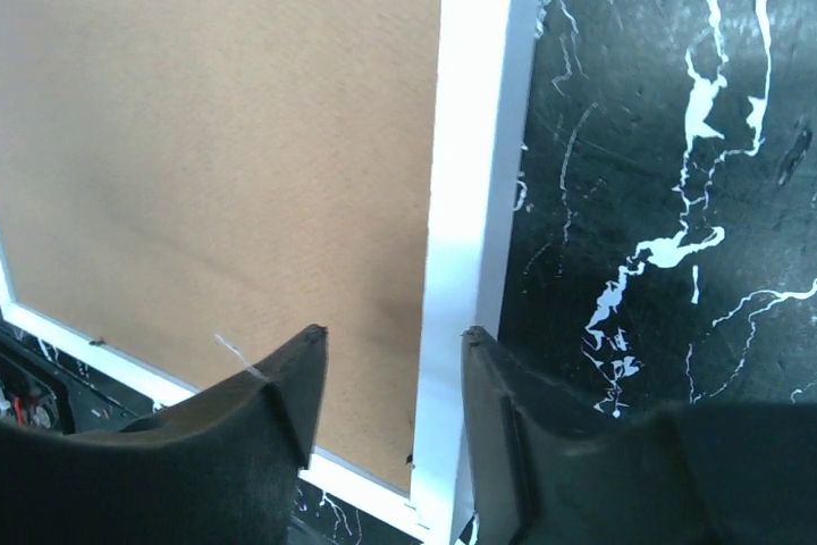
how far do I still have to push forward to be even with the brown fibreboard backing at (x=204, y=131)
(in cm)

Roughly 9.0 cm

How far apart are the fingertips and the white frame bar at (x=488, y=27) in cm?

Roughly 9.0 cm

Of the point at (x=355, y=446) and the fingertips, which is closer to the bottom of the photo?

The point at (x=355, y=446)

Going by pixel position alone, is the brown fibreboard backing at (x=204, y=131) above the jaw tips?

Yes

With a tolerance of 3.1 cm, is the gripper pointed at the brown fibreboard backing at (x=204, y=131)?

No

